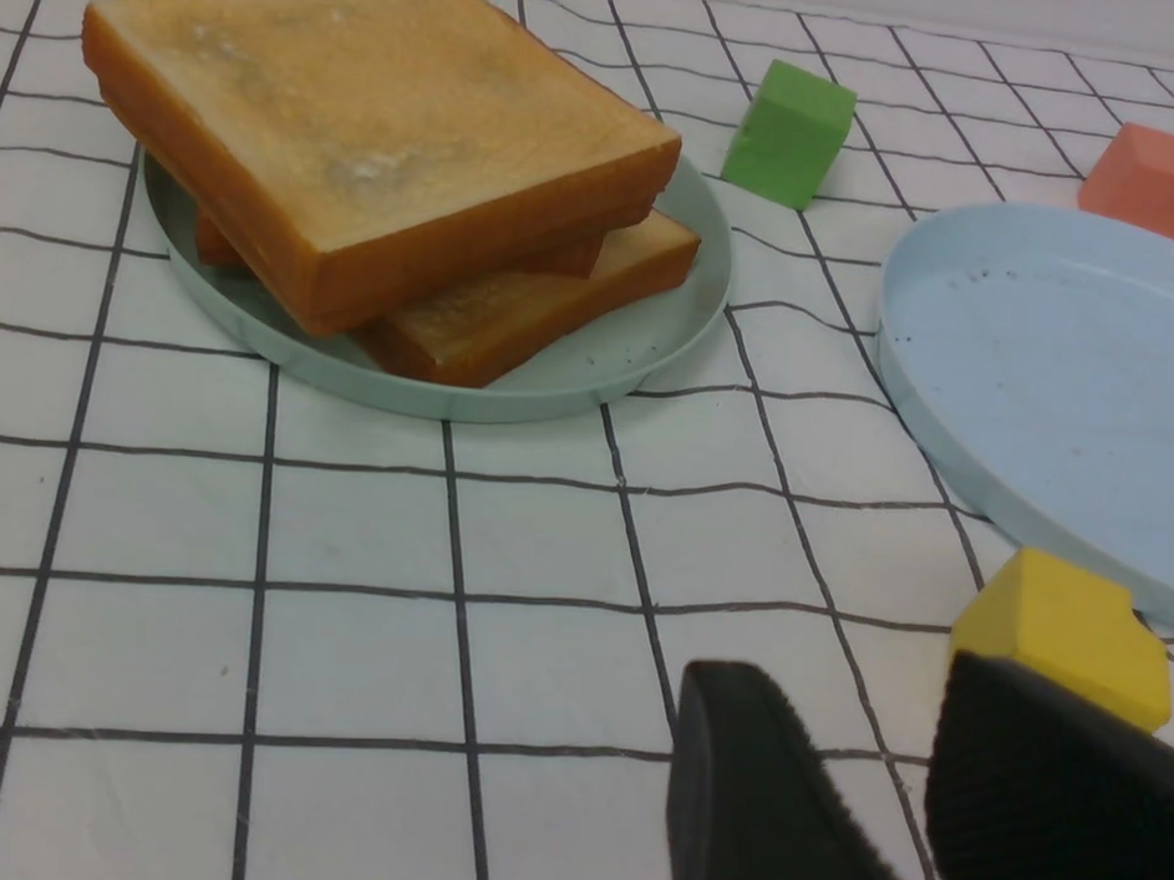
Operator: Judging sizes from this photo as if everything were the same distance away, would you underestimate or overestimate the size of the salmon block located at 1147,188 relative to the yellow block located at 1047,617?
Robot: underestimate
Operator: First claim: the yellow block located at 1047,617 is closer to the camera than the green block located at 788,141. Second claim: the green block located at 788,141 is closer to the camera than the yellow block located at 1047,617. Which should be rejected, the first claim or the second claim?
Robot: the second claim
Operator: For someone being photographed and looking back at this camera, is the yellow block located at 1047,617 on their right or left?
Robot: left
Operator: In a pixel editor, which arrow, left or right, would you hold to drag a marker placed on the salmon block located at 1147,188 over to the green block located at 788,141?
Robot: left
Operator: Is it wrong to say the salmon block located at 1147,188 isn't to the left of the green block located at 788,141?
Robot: no
